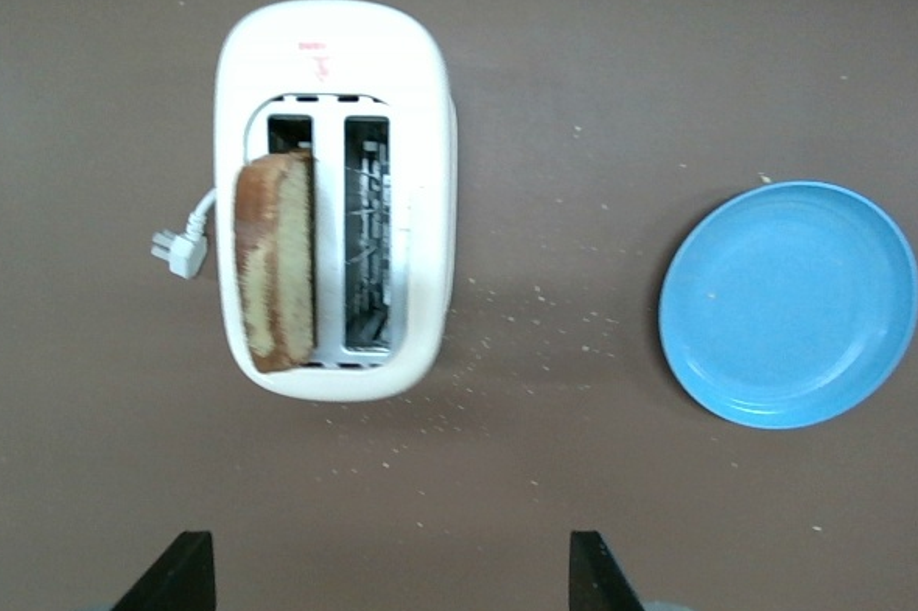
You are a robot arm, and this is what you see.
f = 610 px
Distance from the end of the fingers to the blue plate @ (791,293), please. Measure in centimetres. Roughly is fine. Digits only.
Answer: 45
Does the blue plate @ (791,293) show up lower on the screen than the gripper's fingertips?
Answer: no
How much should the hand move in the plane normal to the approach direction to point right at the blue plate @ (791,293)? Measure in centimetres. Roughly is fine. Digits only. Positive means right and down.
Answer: 30, -5
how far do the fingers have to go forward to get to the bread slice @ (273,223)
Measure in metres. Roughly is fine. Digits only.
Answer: 0.10
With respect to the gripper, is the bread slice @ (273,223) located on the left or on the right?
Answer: left
